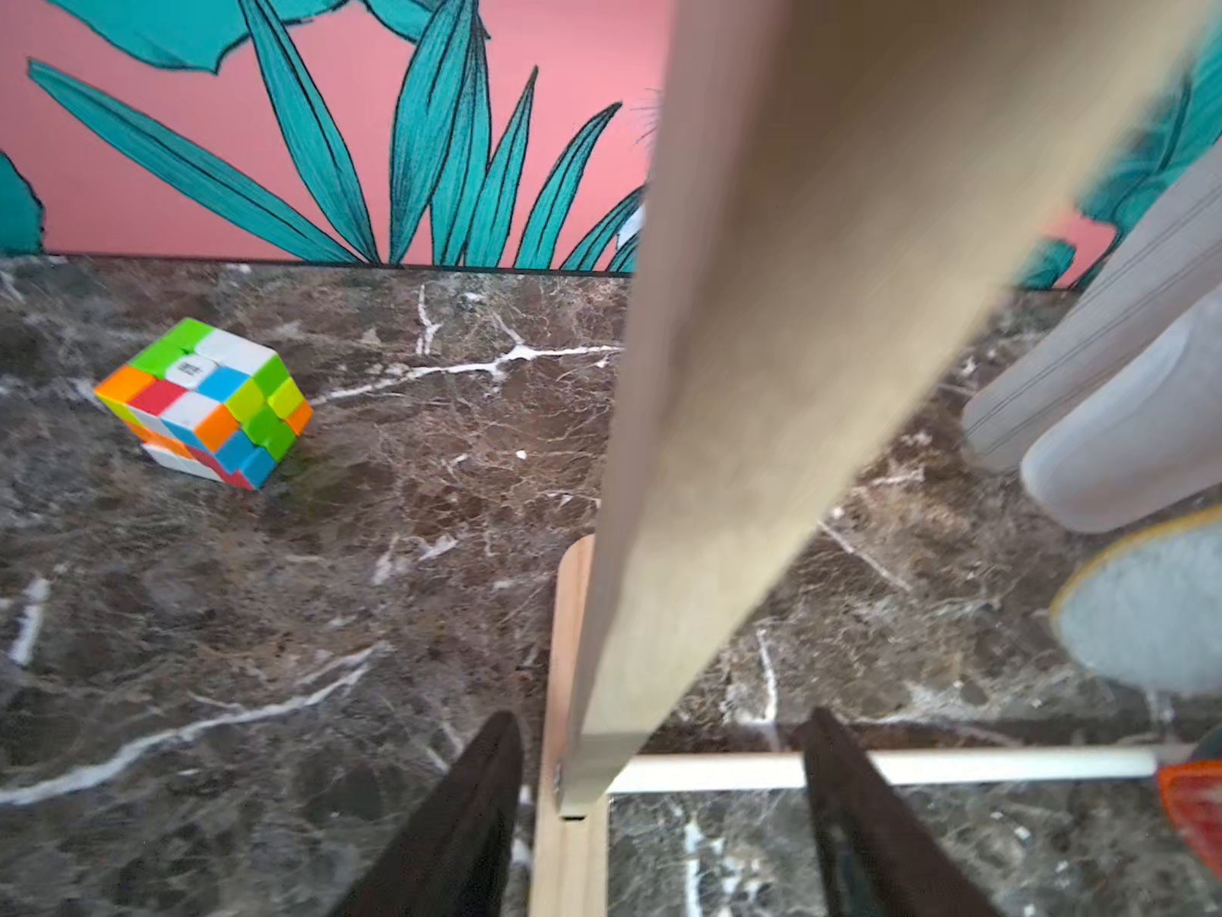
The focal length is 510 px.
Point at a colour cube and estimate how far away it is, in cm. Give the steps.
Location: (208, 399)
Edges: (153, 459), (273, 350)
Span in the image = √((273 − 153)² + (459 − 350)²) = 162 px
Real span ≈ 8.5 cm
Distance = focal length × real span ÷ span in the image = 510 × 8.5 ÷ 162 = 26.8 cm
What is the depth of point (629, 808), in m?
0.233
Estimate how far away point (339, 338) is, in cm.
35.8
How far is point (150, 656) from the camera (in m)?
0.237
